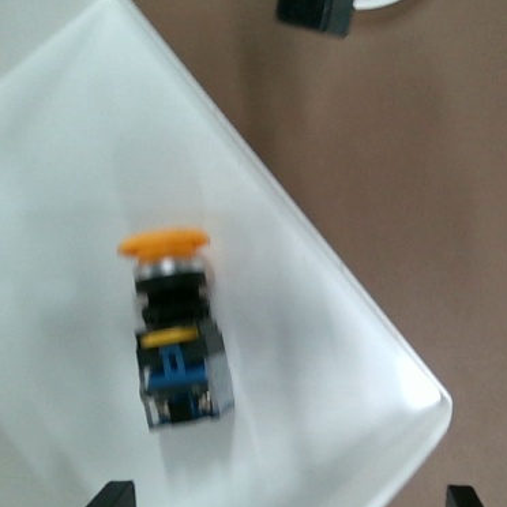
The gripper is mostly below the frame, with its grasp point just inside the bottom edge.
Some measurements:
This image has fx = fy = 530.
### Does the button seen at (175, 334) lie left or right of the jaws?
left

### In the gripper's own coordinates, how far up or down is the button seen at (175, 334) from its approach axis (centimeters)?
up: 4.3

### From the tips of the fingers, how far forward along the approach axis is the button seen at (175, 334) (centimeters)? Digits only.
5.0

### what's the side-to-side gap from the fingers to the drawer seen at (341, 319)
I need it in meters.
right: 0.017

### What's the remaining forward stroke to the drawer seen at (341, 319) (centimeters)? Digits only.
8.4

